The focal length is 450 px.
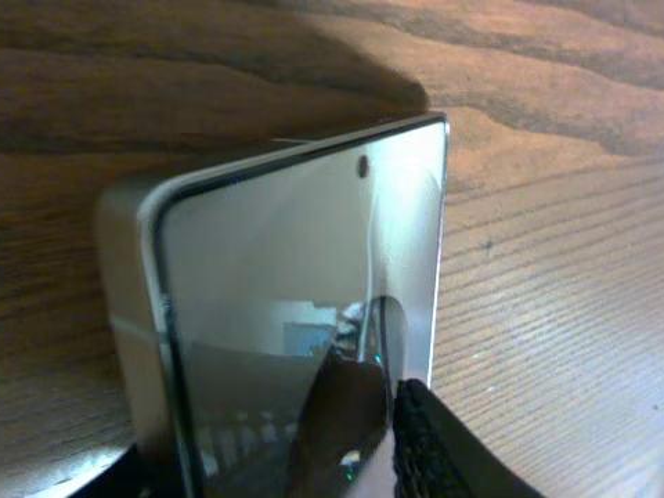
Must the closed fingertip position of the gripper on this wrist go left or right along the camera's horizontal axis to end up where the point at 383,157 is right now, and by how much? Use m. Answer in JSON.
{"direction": "right", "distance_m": 0.018}

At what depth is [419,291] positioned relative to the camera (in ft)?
0.33

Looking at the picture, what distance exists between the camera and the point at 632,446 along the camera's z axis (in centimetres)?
23.5

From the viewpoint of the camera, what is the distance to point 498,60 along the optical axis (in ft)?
0.35

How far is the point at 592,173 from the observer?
0.467ft

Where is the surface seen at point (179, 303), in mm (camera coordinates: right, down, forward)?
(-19, 7, 56)

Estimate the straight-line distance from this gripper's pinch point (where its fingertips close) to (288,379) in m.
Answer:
0.03

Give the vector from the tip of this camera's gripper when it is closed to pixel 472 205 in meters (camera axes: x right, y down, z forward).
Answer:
(0.044, -0.045, 0.024)

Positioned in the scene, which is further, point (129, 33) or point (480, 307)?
point (480, 307)

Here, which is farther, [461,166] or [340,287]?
[461,166]

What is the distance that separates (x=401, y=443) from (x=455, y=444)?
0.066 ft

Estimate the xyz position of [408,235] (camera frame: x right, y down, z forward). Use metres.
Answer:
(0.015, -0.003, 0.092)

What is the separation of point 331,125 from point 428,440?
61 millimetres

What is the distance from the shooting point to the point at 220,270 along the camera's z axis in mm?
59

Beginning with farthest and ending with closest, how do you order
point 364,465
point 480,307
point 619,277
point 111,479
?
point 619,277
point 480,307
point 364,465
point 111,479

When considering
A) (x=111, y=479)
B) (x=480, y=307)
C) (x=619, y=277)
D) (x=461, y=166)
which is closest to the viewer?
(x=111, y=479)

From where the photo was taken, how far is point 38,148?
0.06 metres

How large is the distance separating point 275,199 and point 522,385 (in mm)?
132

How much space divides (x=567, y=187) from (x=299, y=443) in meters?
0.11

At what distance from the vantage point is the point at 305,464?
0.253ft

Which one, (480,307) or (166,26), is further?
(480,307)

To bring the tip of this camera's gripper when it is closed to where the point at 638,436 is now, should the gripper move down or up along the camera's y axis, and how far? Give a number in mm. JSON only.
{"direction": "down", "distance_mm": 60}

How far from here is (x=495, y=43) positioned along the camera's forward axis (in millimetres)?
106

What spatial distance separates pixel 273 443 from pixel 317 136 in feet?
0.17

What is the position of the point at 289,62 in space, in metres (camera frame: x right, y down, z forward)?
(-0.008, -0.034, 0.081)

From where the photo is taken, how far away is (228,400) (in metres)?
0.06
